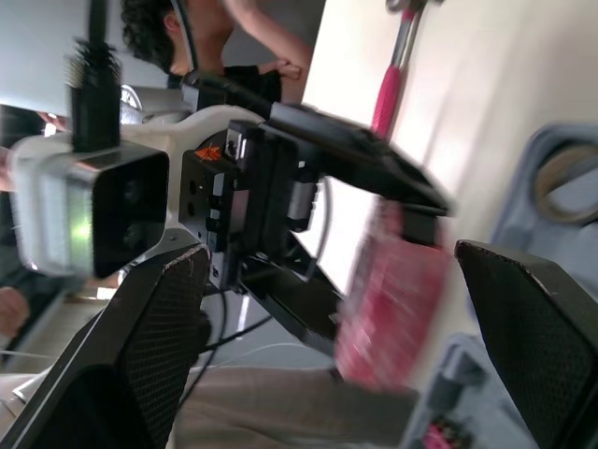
(1) distance from camera to the spot at (582, 193)? Use a full sentence.
Solution: The spot at (582, 193) appears at a camera distance of 176 millimeters.
(2) Which one's further back, the spot at (396, 200) or the spot at (529, 35)? Use a full sentence.
Solution: Checking the spot at (396, 200) against the spot at (529, 35), the farther from the camera turns out to be the spot at (529, 35).
(3) How do the spot at (220, 388) and the spot at (355, 339) compare, which is closer to the camera? Use a full sentence.
Solution: Looking at the spot at (220, 388) and the spot at (355, 339), what sits nearer the lens is the spot at (355, 339).
(4) Is the spot at (29, 203) less than 70 millimeters from the camera?
Solution: Nope
(5) How far does the spot at (355, 339) sit from the spot at (220, 388)? Use a full sentence.
Solution: Going straight from the spot at (220, 388) to the spot at (355, 339) covers 786 millimeters.
